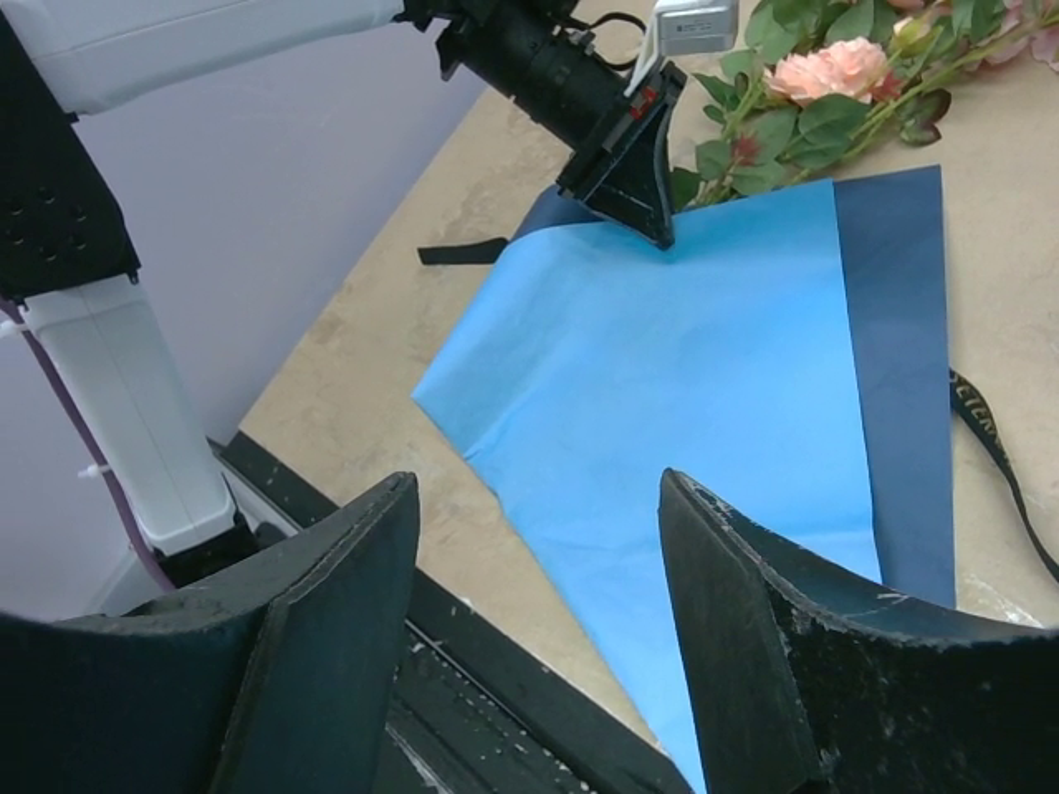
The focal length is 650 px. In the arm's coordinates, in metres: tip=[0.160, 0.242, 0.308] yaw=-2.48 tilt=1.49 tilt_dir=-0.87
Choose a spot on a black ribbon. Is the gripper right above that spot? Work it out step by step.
Black ribbon: pixel (993, 447)
Where the gripper would land: (791, 703)
Offset right in the image ≈ 0.141 m
Offset up in the image ≈ 0.121 m
Image right, in the arm's axes = (cos(yaw), sin(yaw)) = (cos(-2.48), sin(-2.48)) = (-0.789, -0.614)
Image up, in the arm's axes = (-sin(yaw), cos(yaw)) = (0.614, -0.789)
Move = offset right · image right + offset up · image up = 0.141 · (-0.789, -0.614) + 0.121 · (0.614, -0.789) = (-0.037, -0.182) m
Target = tip + move = (0.160, 0.242) + (-0.037, -0.182) = (0.123, 0.060) m
Length of the move = √((-0.037)² + (-0.182)²) = 0.186 m
Lined up (within 0.02 m)? 0.186 ≥ 0.02, so no
